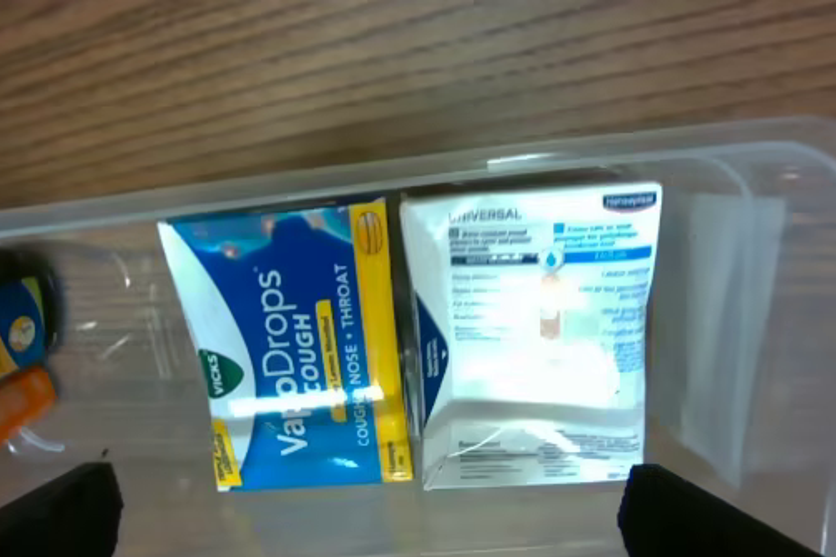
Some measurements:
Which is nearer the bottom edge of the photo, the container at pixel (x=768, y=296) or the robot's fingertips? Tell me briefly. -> The robot's fingertips are closer to the bottom edge than the container at pixel (x=768, y=296).
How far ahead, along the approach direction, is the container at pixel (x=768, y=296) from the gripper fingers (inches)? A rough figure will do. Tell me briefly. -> The approach-axis offset between the TCP and the container at pixel (x=768, y=296) is 5in.
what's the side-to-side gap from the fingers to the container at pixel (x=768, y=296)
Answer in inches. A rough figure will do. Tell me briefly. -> The TCP must translate sideways to align with the container at pixel (x=768, y=296), by 6in right.
